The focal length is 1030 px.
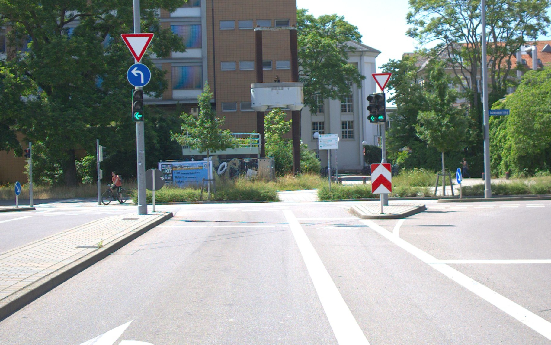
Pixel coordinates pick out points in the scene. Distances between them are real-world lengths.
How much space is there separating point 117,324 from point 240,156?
54.9 metres

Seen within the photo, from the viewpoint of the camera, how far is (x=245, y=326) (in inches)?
375

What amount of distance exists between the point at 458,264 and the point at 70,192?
51.1 m

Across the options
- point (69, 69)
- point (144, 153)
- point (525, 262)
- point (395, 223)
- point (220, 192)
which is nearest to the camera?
point (525, 262)

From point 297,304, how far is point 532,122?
4898cm

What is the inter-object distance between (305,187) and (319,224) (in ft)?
127

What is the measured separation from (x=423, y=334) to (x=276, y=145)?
6689cm

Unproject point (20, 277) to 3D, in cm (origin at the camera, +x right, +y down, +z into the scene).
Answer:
(-302, 124, 1226)

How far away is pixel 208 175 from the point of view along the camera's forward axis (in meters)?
63.5

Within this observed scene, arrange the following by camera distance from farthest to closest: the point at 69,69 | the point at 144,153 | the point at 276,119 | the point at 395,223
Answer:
1. the point at 276,119
2. the point at 144,153
3. the point at 69,69
4. the point at 395,223

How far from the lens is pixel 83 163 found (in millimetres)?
69427

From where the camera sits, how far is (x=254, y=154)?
64440 mm

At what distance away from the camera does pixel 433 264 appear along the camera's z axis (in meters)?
15.3

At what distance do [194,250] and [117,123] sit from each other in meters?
48.5

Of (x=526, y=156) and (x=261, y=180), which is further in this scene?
(x=261, y=180)

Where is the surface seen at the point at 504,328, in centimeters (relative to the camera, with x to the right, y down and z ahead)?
(210, 142, 949)

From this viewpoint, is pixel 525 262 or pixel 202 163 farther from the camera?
pixel 202 163

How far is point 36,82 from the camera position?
63.8 m

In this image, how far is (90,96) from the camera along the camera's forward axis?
6506 cm

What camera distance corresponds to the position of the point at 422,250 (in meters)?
17.7

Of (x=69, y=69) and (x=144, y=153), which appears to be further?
(x=144, y=153)

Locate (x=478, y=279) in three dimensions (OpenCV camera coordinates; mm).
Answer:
(2621, 1370, 13381)

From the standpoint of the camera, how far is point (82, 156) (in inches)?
2732
